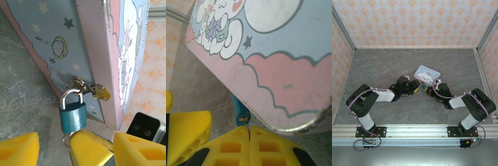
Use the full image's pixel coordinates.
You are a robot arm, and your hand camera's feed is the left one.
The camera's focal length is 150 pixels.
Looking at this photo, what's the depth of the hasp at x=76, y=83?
12.3 cm
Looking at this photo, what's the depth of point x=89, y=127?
30.5 cm
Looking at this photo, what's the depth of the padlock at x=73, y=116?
12.6 cm
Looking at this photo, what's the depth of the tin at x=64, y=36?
9.0 cm
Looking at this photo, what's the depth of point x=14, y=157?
6.1 cm
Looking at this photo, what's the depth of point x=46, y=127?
17.0 cm
